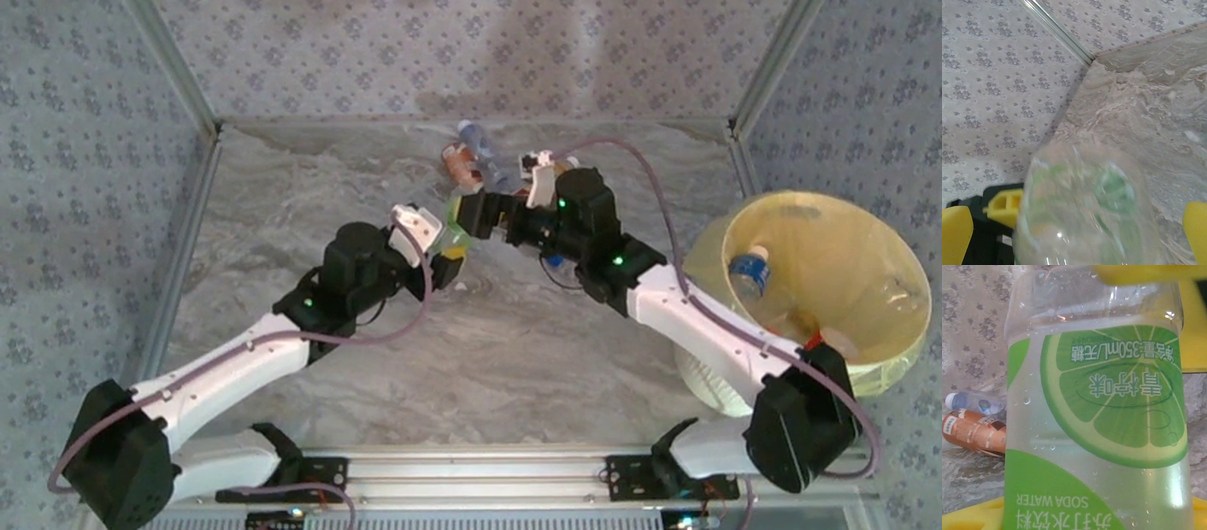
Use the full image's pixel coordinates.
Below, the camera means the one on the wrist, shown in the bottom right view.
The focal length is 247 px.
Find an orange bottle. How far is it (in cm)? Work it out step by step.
Position in the image: (973, 431)
Opposite edges: (970, 449), (980, 413)
Span in the image = sqrt((980 - 970)^2 + (449 - 413)^2) = 37 px
Actual span: about 5.8 cm
Distance from the camera = focal length * actual span / span in the image = 247 * 5.8 / 37 = 38.7 cm
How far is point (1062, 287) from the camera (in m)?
0.07
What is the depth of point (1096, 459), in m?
0.06
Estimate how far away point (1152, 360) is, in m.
0.06
